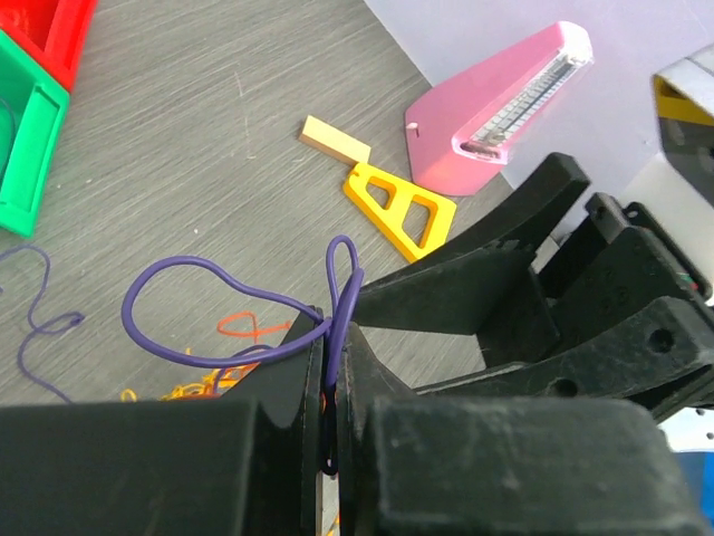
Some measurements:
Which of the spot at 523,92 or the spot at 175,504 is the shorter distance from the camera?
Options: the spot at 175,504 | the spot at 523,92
the spot at 175,504
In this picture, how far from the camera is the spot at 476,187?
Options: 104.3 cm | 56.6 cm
56.6 cm
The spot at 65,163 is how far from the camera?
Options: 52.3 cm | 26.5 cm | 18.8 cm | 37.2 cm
37.2 cm
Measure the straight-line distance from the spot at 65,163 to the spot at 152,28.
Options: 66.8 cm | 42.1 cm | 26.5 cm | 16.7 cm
16.7 cm
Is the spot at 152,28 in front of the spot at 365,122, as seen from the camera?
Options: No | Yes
Yes
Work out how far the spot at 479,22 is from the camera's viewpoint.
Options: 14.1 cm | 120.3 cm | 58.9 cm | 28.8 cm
58.9 cm
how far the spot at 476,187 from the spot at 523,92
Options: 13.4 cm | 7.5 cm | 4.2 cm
13.4 cm
